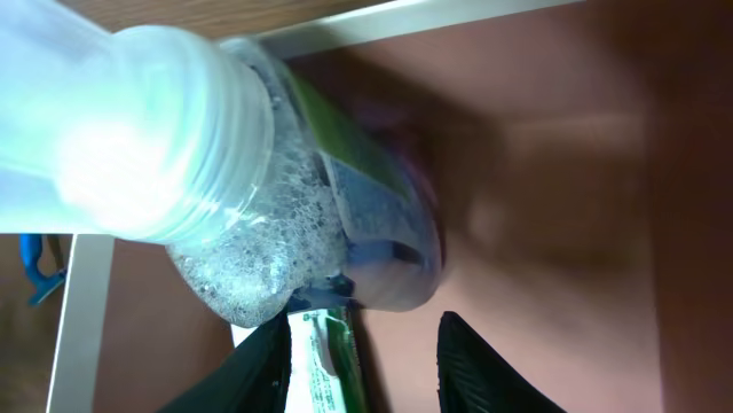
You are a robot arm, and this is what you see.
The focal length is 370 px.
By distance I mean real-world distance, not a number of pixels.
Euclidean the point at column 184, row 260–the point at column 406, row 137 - 111 mm
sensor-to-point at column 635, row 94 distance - 129 mm
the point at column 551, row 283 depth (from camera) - 146 mm
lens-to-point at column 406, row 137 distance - 170 mm
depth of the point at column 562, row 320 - 143 mm
